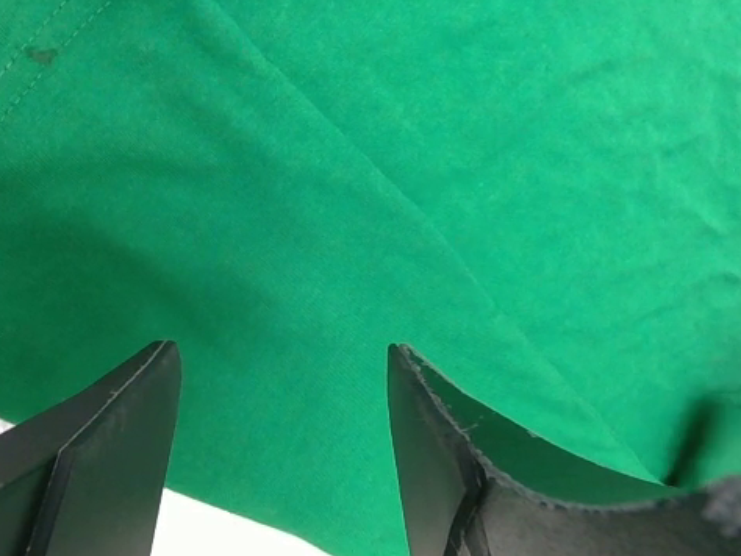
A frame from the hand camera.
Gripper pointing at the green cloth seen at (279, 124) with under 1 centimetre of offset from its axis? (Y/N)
N.
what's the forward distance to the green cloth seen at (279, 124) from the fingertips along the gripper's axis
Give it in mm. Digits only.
63
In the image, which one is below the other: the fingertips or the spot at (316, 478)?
The spot at (316, 478).
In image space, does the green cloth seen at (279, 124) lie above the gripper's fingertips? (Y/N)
Y.
